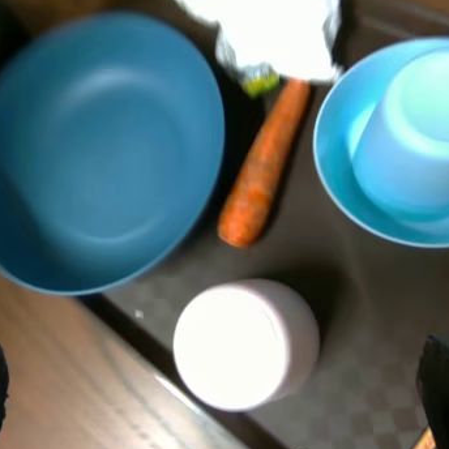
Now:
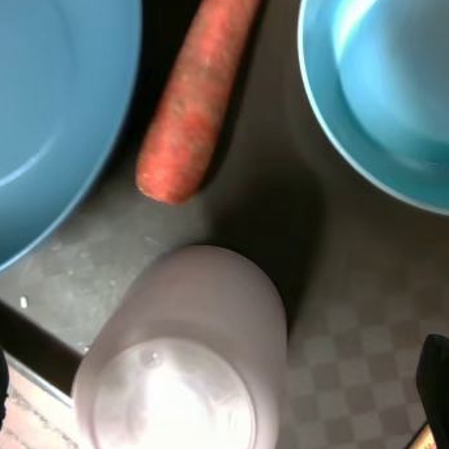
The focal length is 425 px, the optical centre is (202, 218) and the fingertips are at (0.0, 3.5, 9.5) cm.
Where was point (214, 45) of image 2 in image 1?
[268, 149]
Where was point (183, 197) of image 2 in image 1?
[247, 242]
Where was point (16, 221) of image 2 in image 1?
[137, 255]
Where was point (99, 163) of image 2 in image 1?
[193, 220]
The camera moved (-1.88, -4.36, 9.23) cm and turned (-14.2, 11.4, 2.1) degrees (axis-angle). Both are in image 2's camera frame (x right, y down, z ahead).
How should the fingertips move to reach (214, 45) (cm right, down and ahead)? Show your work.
Same point in image 1: (268, 149)
Lens distortion: small
Corrected for the turn = (268, 149) rotated by (14.2, -11.4, -2.1) degrees = (179, 34)
Disparity in x = 179 − 214 = -35 px
Pixels from centre = 179 − 202 = -23 px
Depth = (focal length × move right − pixels from centre × move ahead) ÷ disparity = (425 × (-1.88) − (-23) × 9.23) ÷ (-35) = (-799 − (-212.29)) ÷ (-35) = -586.71 ÷ (-35) = 16.8 cm
Right of the camera = (x − centre x) × depth ÷ focal length = (214 − 202) × 16.8 ÷ 425 = 0.5 cm
Down from the camera = (y − centre y) × depth ÷ focal length = (45 − 218) × 16.8 ÷ 425 = -6.8 cm
From the fingertips = (right, down, depth) − fingertips = (0.5, -6.8, 16.8) − (0.0, 3.5, 9.5) = (0.5, -10.3, 7.3) cm
Between the fingers? no
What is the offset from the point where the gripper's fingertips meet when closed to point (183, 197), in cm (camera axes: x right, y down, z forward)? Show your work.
Same point in image 1: (247, 242)
Lens distortion: small
Corrected for the turn = (247, 242) rotated by (14.2, -11.4, -2.1) degrees = (161, 135)
Disparity in y = 135 − 197 = -62 px
Pixels from centre = 135 − 218 = -83 px
Depth = (focal length × move down − pixels from centre × move ahead) ÷ disparity = (425 × (-4.36) − (-83) × 9.23) ÷ (-62) = (-1853 − (-766.09)) ÷ (-62) = -1086.91 ÷ (-62) = 17.5 cm
Right of the camera = (x − centre x) × depth ÷ focal length = (183 − 202) × 17.5 ÷ 425 = -0.8 cm
Down from the camera = (y − centre y) × depth ÷ focal length = (197 − 218) × 17.5 ÷ 425 = -0.9 cm
From the fingertips = (right, down, depth) − fingertips = (-0.8, -0.9, 17.5) − (0.0, 3.5, 9.5) = (-0.8, -4.4, 8.0) cm
Between the fingers? no
